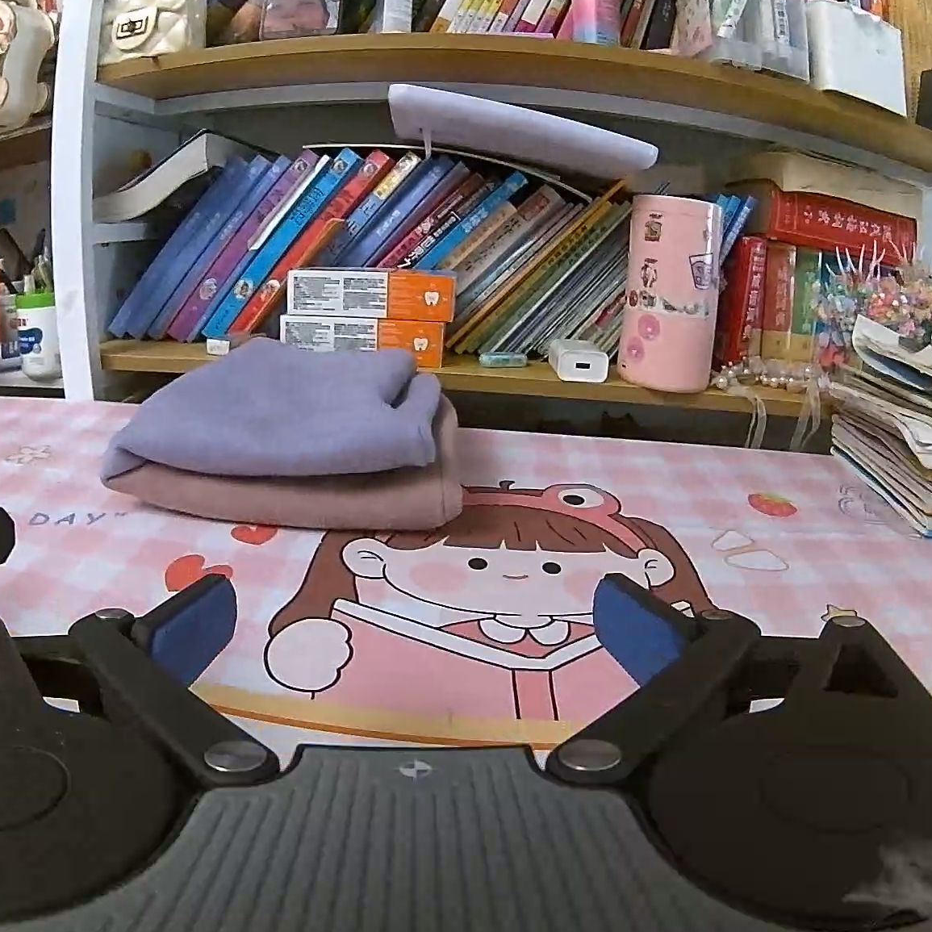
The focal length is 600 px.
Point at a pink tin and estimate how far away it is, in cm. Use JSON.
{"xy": [671, 298], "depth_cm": 44.7}
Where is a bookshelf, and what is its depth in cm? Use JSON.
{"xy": [591, 76], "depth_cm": 45.1}
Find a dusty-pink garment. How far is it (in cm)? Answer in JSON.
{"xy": [402, 499], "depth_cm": 30.6}
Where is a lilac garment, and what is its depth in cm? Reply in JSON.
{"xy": [272, 407], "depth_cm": 33.6}
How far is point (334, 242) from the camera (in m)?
0.55
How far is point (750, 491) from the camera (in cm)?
38.0
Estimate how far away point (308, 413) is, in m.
0.33
